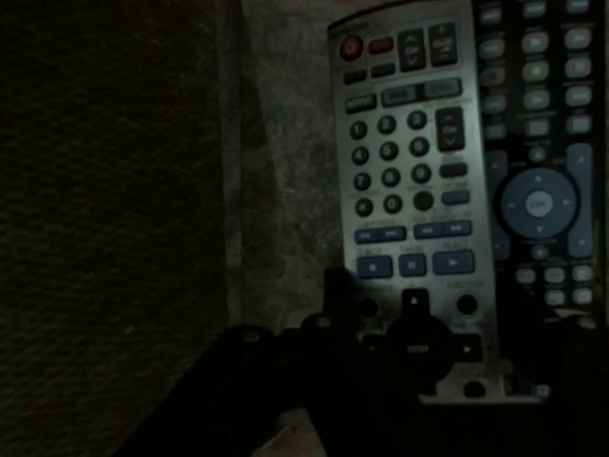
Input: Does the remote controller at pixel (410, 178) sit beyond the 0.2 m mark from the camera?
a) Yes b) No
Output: b
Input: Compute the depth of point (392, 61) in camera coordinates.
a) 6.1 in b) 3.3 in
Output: a
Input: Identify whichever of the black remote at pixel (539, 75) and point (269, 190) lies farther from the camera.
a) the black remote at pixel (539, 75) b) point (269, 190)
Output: b
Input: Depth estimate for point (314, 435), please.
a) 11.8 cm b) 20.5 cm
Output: b
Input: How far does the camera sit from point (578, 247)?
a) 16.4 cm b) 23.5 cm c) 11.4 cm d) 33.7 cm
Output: a
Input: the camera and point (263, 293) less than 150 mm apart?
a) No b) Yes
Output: a
